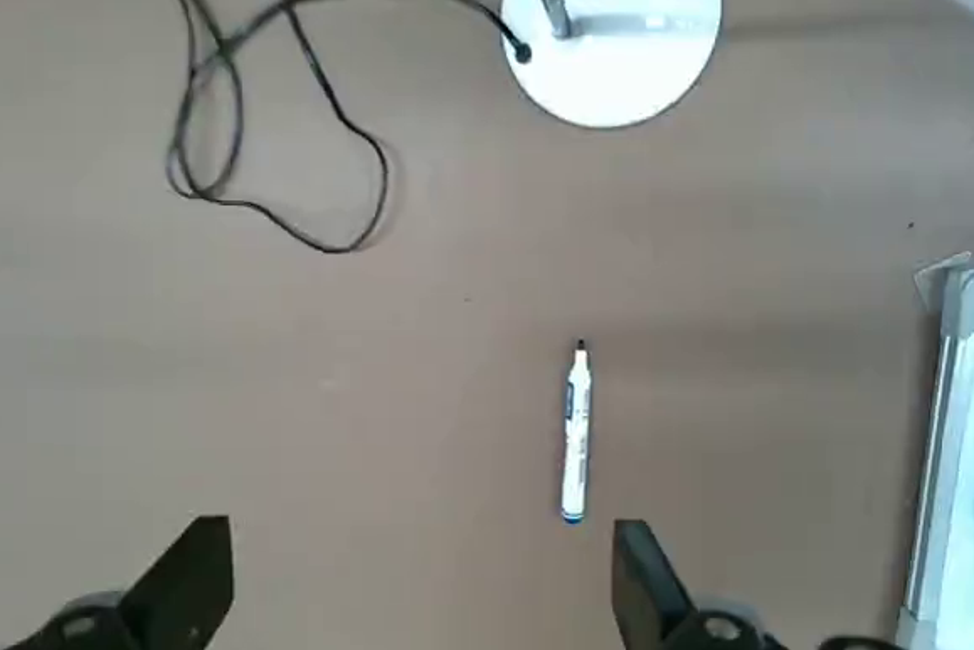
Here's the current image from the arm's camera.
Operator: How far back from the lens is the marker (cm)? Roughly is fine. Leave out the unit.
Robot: 47
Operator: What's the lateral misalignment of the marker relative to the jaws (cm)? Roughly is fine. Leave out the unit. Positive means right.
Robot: 9
